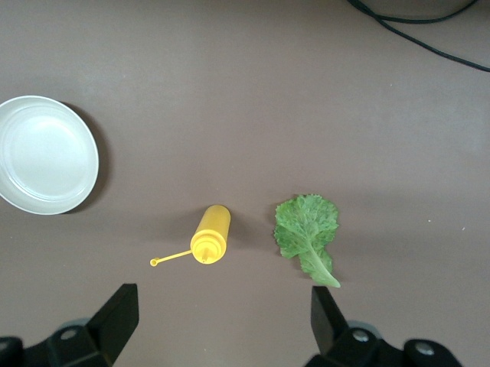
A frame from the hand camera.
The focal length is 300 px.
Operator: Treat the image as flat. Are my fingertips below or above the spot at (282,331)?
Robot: above
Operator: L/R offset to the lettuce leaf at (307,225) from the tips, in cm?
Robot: right 11.7 cm
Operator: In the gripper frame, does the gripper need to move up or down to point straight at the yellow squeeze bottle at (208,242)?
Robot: down
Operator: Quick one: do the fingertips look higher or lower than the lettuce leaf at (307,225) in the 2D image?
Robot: lower
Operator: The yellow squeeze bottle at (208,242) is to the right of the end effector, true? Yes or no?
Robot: no
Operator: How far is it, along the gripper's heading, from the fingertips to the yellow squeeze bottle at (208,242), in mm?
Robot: 209 mm
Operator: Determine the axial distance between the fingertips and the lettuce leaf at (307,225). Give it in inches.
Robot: 13.3 in
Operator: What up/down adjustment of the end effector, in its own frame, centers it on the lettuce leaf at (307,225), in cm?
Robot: down 4.9 cm
